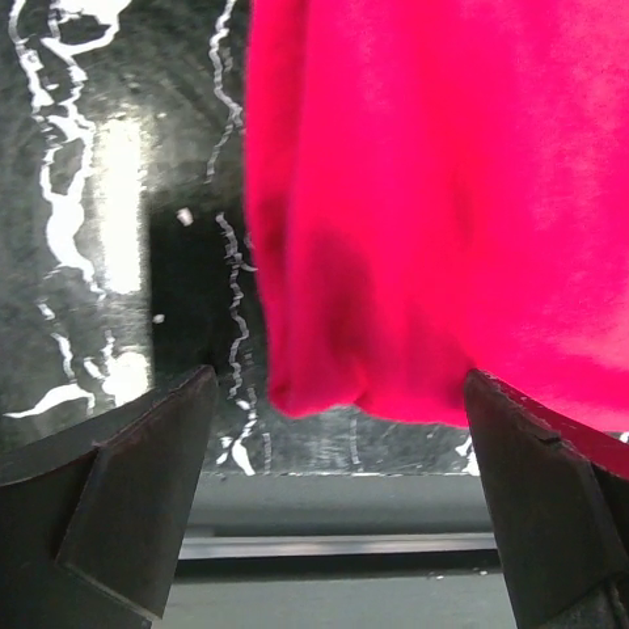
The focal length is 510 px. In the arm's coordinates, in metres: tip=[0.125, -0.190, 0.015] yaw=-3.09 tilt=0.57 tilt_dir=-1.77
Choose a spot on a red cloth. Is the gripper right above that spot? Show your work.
Red cloth: pixel (507, 189)
Going straight down, the gripper lands at: (335, 383)
Gap right in the image ≈ 0.048 m
Gap up in the image ≈ 0.056 m
Image right, in the arm's axes = (cos(yaw), sin(yaw)) = (cos(-3.09), sin(-3.09)) = (-0.999, -0.052)
Image up, in the arm's axes = (-sin(yaw), cos(yaw)) = (0.052, -0.999)
Move = gap right × image right + gap up × image up = 0.048 × (-0.999, -0.052) + 0.056 × (0.052, -0.999) = (-0.045, -0.058) m
Target = tip + move = (0.125, -0.190) + (-0.045, -0.058) = (0.080, -0.248) m
Distance to move = √((-0.045)² + (-0.058)²) = 0.073 m
Lined up (within 0.02 m)? 0.073 ≥ 0.02, so no
